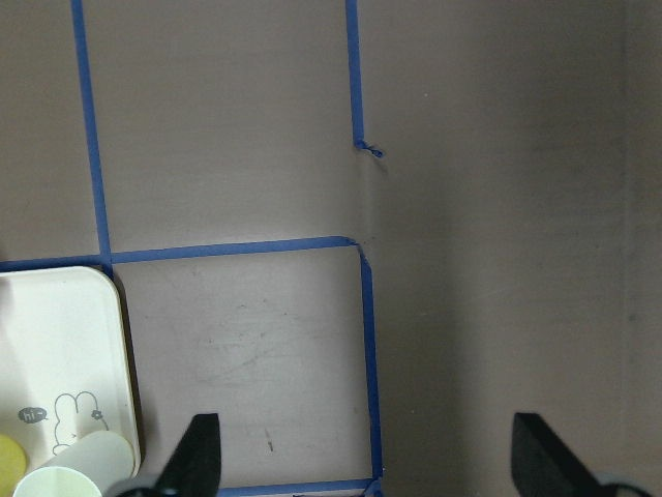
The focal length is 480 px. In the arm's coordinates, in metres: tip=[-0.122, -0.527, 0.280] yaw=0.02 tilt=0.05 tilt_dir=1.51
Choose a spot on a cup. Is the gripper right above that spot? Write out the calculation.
Cup: pixel (86, 468)
Going straight down, the gripper lands at: (348, 292)
Error right in the picture ≈ -0.219 m
Error up in the picture ≈ -0.130 m
Picture right, in the arm's axes = (cos(yaw), sin(yaw)) = (cos(0.02), sin(0.02)) = (1.000, 0.020)
Picture up, in the arm's axes = (-sin(yaw), cos(yaw)) = (-0.020, 1.000)
Move = error right · picture right + error up · picture up = -0.219 · (1.000, 0.020) + (-0.130) · (-0.020, 1.000) = (-0.216, -0.134) m
Goal = tip + move = (-0.122, -0.527) + (-0.216, -0.134) = (-0.338, -0.661) m
Length of the move = √((-0.216)² + (-0.134)²) = 0.254 m
Lined up (within 0.02 m)? 0.254 ≥ 0.02, so no
